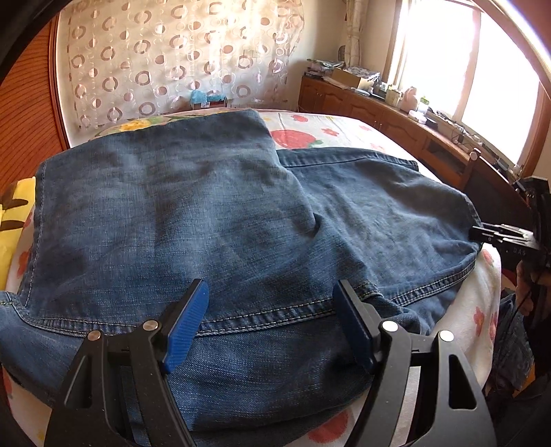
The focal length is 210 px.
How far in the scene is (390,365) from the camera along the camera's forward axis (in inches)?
1.96

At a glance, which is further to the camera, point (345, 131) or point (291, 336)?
point (345, 131)

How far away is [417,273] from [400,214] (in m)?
0.072

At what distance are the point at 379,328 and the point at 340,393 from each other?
0.147 ft

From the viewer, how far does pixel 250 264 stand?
0.405 ft

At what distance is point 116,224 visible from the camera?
0.398ft

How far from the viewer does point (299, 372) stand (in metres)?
0.090

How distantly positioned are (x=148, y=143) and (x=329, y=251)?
184 millimetres

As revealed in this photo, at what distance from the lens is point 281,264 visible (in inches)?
4.90

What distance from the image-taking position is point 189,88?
1.490m

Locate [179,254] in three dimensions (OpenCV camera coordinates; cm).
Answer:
(-5.2, 1.3, 11.6)

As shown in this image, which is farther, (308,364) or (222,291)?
(222,291)

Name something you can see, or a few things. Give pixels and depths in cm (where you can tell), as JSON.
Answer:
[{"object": "yellow plush toy", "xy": [13, 220]}, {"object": "cluttered wooden sideboard", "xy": [395, 113], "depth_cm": 109.3}]

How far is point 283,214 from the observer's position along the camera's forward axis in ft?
0.484

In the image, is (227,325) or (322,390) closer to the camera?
(322,390)

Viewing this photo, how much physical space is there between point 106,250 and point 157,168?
0.084 meters

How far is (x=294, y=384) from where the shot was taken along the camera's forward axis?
8.5cm

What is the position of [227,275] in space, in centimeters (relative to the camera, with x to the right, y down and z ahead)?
(-2.4, 2.4, 11.8)
